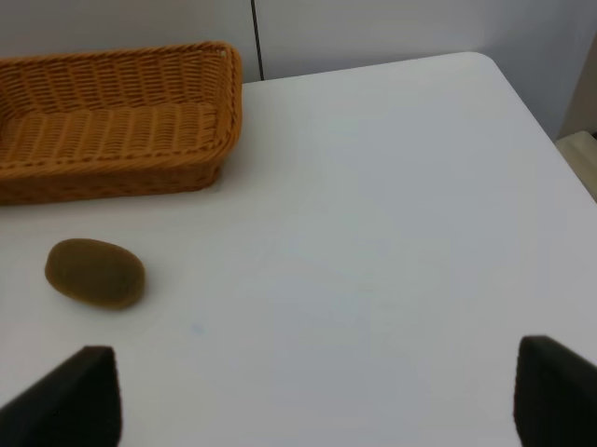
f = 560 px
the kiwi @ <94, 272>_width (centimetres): 4.9
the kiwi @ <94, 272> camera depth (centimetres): 43.0
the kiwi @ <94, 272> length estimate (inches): 3.0
